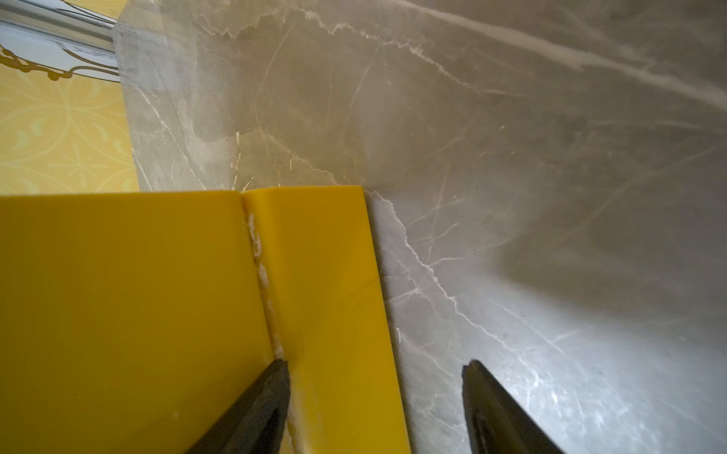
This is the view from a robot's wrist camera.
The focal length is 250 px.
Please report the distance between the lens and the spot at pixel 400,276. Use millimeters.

roughly 157 mm

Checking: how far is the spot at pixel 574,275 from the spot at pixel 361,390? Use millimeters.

roughly 112 mm

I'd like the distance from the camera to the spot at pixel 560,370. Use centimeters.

roughly 11.4 cm

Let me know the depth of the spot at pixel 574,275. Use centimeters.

roughly 10.6 cm

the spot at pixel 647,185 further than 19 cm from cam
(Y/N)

N

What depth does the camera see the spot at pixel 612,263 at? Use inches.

roughly 3.9 in

